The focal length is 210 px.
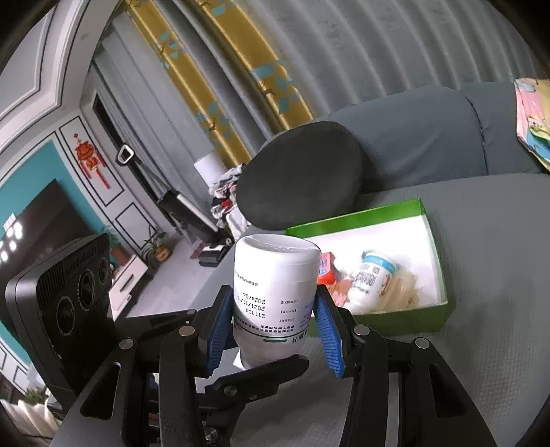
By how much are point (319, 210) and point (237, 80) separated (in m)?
0.77

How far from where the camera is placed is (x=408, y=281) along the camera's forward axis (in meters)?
0.23

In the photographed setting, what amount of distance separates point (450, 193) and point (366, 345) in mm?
406

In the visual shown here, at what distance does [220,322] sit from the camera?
0.272 ft

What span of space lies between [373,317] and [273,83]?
94.3cm

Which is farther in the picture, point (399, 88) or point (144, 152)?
point (144, 152)

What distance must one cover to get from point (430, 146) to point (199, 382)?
2.184 feet

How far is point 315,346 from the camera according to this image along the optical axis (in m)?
0.24

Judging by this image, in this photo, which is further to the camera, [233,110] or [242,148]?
[242,148]

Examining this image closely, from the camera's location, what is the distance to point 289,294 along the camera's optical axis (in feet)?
0.29

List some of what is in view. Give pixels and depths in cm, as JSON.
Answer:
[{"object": "blue cap", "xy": [370, 280], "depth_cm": 22.8}]

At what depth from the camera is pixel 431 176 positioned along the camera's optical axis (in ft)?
1.28

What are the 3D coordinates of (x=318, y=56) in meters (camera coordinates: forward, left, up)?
(0.548, -0.159, 0.635)

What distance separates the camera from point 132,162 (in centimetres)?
176.0

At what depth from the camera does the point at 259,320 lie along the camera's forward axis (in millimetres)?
93

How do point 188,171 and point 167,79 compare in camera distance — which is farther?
point 188,171

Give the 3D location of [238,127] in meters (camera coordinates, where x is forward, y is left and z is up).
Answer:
(0.929, 0.170, 0.520)

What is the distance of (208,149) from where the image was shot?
117.3cm
